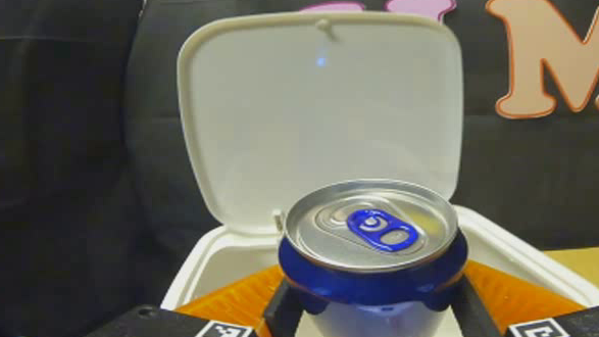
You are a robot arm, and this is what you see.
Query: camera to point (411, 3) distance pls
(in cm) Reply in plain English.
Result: Point (411, 3) sits 48 centimeters from the camera.
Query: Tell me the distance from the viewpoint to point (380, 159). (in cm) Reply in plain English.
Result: Point (380, 159) appears at a camera distance of 23 centimeters.
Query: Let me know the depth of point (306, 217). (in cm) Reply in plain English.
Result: Along the camera's viewing axis, point (306, 217) is 12 centimeters out.
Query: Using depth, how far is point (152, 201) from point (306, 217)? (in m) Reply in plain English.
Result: Straight-line distance, point (152, 201) to point (306, 217): 0.80 meters.
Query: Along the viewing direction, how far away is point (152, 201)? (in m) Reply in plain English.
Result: Seen from the camera, point (152, 201) lies at a depth of 0.81 meters.
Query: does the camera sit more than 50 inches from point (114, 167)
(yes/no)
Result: no
